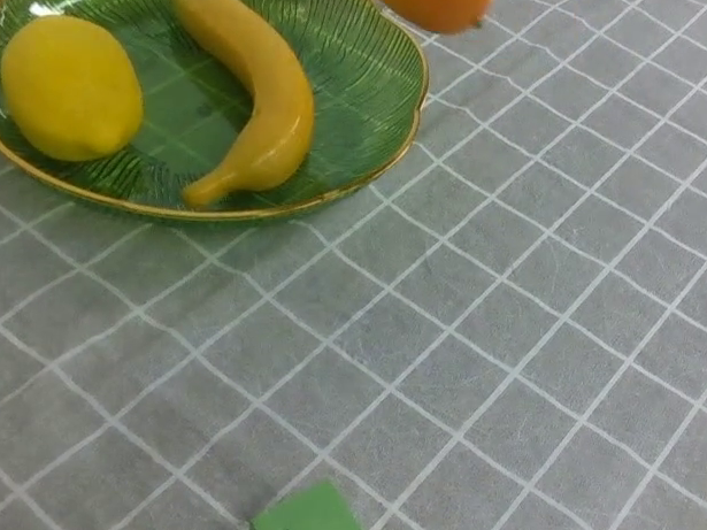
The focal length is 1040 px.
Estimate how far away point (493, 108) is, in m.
0.63
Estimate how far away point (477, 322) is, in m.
0.51
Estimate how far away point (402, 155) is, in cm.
53.7
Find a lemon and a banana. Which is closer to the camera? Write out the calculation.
Lemon: pixel (74, 92), depth ~ 50.9 cm
Banana: pixel (232, 32), depth ~ 58.8 cm
Depths: 50.9 < 58.8
Answer: lemon
